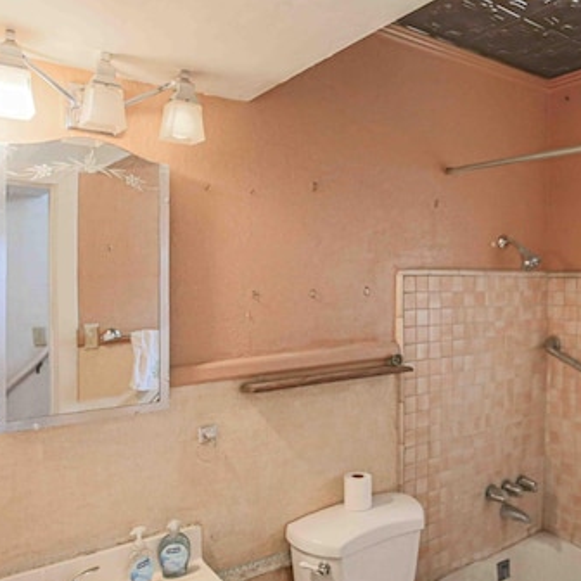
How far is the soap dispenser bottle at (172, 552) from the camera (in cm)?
153.4
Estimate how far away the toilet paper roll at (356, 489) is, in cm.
186.4
